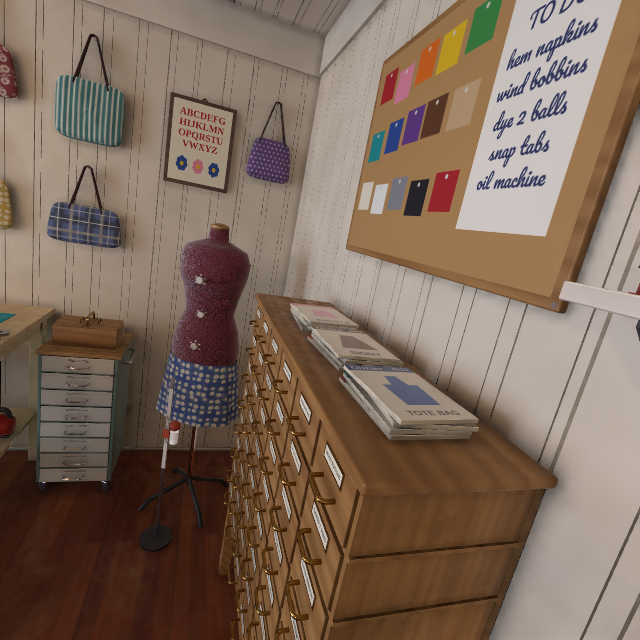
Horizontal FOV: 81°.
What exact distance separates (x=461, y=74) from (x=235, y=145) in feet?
5.071

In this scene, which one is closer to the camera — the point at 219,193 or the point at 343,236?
the point at 343,236

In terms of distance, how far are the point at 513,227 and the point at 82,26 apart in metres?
2.223

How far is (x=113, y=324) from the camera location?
6.472ft

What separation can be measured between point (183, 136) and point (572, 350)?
209.4 centimetres

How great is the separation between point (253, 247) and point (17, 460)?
1821mm

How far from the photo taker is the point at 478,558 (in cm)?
57.5

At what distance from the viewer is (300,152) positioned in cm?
221.5

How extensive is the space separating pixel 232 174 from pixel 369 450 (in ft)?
6.548

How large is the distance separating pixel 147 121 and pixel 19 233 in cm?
87.9

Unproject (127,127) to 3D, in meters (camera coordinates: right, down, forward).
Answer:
(-0.995, -0.995, 1.948)

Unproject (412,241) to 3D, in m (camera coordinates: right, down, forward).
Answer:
(0.239, -0.203, 0.973)

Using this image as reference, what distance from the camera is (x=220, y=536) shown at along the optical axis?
191.3cm

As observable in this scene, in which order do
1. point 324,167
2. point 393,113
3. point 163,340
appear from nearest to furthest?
point 393,113 < point 324,167 < point 163,340

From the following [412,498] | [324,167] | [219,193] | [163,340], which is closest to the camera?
[412,498]

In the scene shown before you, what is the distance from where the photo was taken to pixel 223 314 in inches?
70.97

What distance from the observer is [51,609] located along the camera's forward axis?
1.443m

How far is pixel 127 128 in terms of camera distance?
1949 millimetres

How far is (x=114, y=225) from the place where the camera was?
2.004 m

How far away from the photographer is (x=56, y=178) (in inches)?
75.76

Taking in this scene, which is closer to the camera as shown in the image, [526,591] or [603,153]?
[603,153]

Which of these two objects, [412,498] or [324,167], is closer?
[412,498]

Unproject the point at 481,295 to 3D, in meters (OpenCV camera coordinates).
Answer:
(0.318, -0.048, 0.742)
